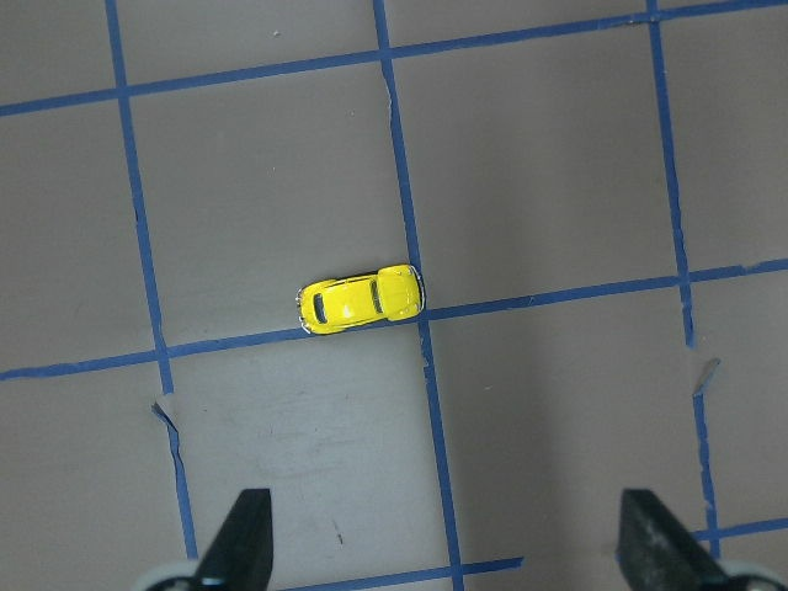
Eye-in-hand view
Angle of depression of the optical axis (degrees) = 88 deg
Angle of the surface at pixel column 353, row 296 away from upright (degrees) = 83 deg
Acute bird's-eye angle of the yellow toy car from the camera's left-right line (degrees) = 11 deg
